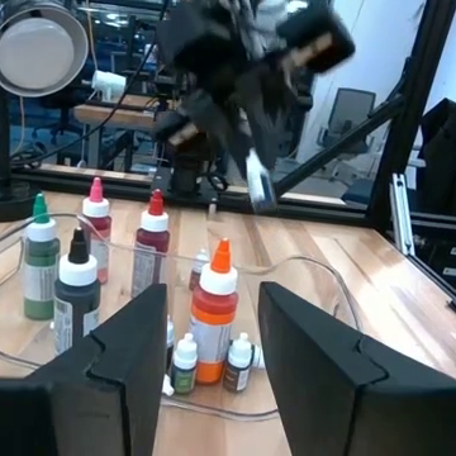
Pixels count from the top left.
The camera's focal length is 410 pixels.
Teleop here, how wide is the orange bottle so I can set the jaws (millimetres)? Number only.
33
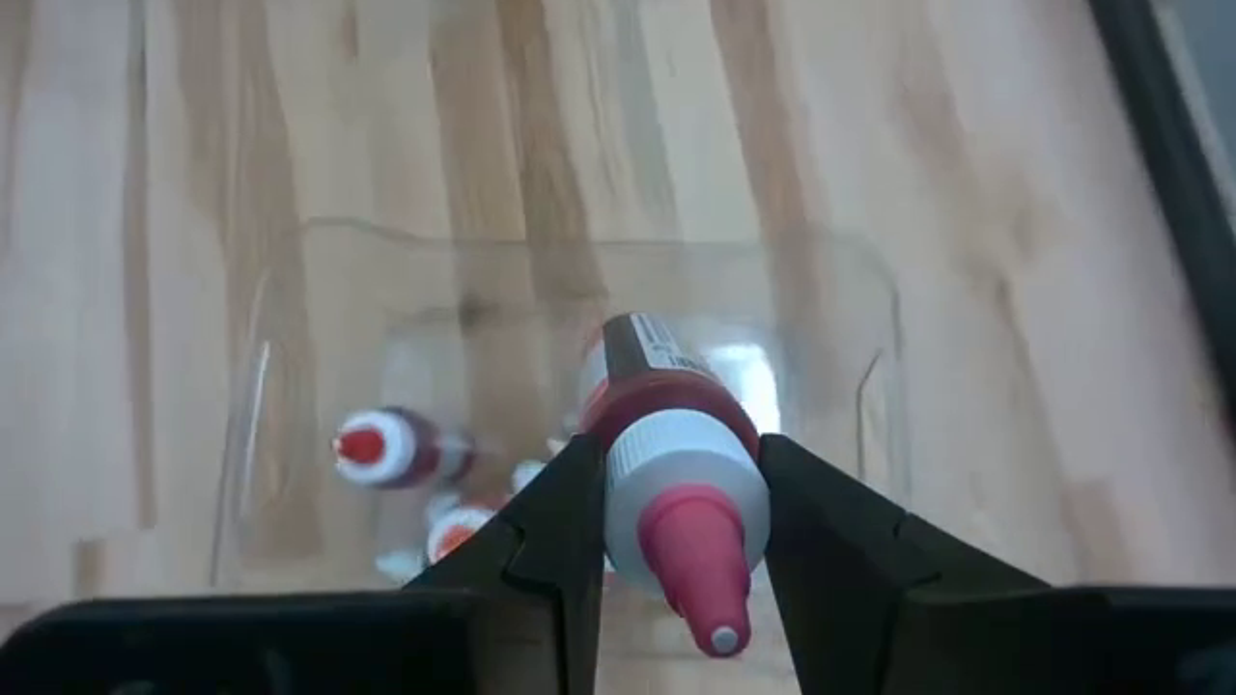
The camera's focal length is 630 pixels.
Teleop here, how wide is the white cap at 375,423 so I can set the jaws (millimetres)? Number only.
30
